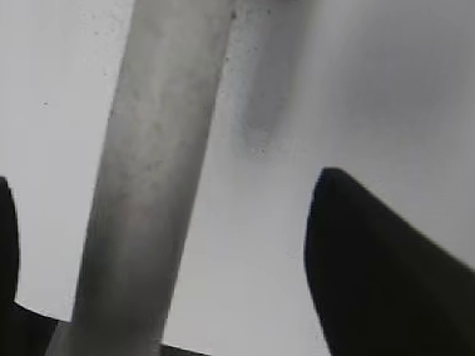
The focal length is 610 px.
What left/right and up/down correction puts the handle dead ahead of the jaws?
a: right 0.001 m, down 0.035 m b: right 0.001 m, up 0.035 m
b: right 0.001 m, up 0.035 m
